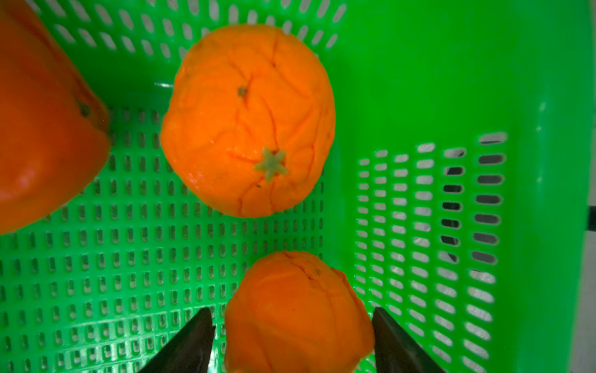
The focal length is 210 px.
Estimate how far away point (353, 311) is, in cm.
8.5
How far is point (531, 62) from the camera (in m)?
0.06
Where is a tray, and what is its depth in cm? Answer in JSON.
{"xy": [419, 80], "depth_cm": 8.8}
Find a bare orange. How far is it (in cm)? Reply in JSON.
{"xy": [300, 284], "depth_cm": 8.7}
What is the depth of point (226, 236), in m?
0.13
